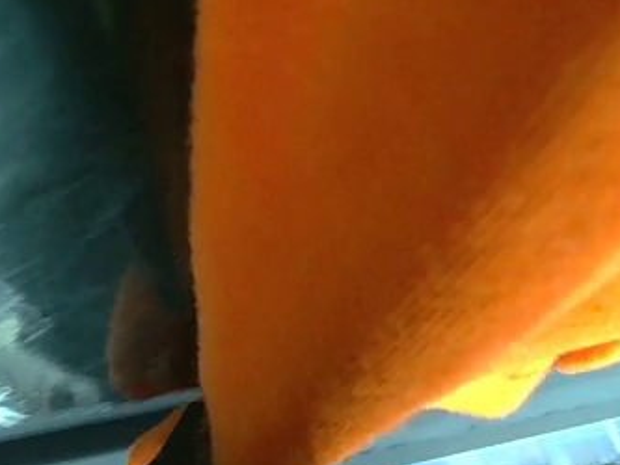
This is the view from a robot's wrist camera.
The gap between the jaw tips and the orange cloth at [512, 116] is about 9.6 cm.
